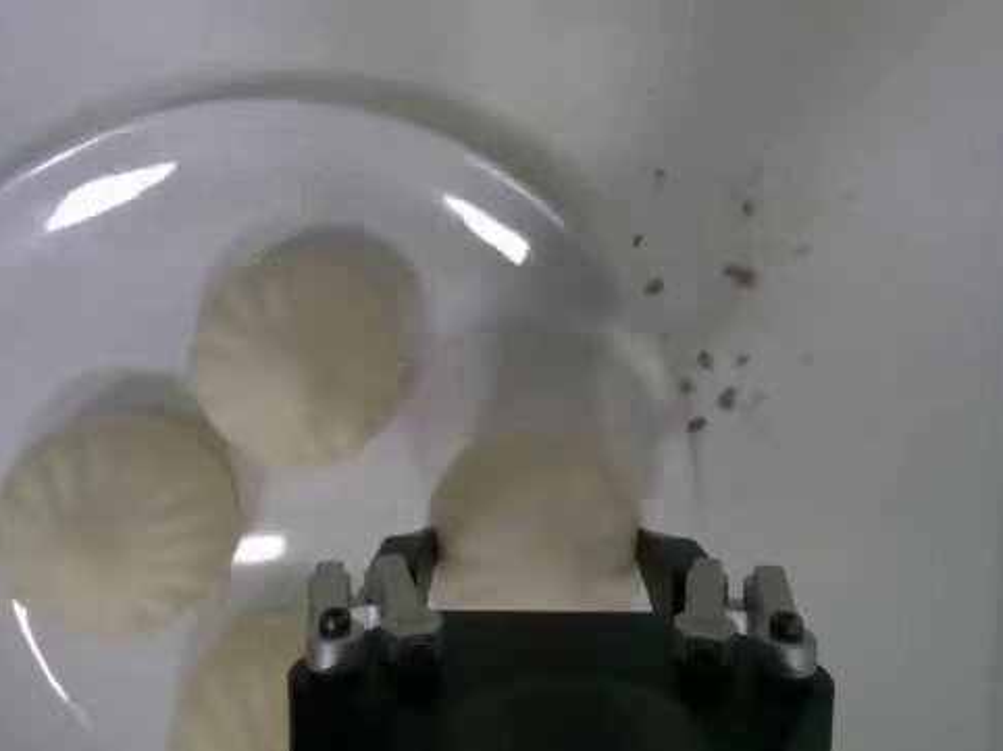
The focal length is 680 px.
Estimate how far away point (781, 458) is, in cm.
31.3
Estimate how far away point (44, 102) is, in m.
0.26
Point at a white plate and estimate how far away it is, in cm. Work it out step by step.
Location: (32, 327)
Opposite edges: (84, 141), (287, 597)
Apparent size = sqrt((287 - 84)^2 + (597 - 141)^2) = 499 px
Real size: about 18.6 cm
Distance from the camera = focal length * real size / apparent size = 680 * 18.6 / 499 = 25.3 cm
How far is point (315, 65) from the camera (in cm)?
27.4
